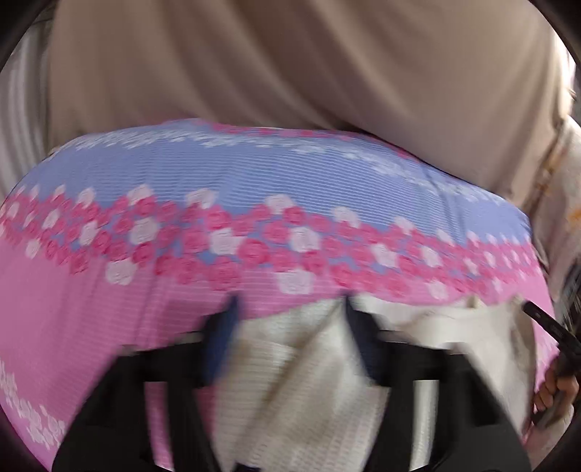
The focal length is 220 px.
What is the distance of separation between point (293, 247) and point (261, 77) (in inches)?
13.15

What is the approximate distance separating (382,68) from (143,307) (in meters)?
0.474

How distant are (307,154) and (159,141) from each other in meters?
0.239

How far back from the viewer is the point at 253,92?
0.372 meters

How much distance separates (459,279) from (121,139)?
596 millimetres

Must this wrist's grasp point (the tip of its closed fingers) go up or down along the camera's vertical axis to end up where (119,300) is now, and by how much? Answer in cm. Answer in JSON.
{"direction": "down", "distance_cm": 2.3}

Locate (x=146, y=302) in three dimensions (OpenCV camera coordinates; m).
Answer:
(-0.127, 0.058, 0.163)

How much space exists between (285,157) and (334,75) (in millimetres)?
192

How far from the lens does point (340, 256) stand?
24.2cm

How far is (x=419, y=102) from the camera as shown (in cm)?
32.7

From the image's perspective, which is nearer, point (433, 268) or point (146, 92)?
point (433, 268)

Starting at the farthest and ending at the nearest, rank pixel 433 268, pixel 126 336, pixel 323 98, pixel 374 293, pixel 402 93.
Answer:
pixel 323 98 > pixel 402 93 > pixel 433 268 > pixel 374 293 > pixel 126 336

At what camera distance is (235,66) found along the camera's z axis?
0.319m

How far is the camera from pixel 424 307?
213 millimetres

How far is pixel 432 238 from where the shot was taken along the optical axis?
0.973 ft

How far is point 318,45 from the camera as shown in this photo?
0.877 ft

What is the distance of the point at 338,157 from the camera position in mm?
336

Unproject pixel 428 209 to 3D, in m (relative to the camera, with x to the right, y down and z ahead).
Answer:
(0.244, -0.048, 0.337)

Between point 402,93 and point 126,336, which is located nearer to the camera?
point 126,336

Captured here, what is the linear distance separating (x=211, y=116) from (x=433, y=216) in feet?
1.591

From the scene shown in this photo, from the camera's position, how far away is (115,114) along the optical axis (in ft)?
1.096

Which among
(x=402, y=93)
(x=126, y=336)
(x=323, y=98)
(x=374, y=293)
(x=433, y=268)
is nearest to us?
(x=126, y=336)

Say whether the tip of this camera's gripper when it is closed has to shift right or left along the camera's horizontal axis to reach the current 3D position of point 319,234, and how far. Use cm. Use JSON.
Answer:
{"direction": "right", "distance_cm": 3.5}

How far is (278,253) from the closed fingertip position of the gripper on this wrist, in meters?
0.100

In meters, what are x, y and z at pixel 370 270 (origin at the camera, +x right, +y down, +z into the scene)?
(0.090, 0.038, 0.236)

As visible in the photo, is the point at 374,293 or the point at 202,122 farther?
the point at 202,122

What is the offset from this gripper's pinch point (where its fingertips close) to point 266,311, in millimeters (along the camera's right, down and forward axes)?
(-20, 30, 55)
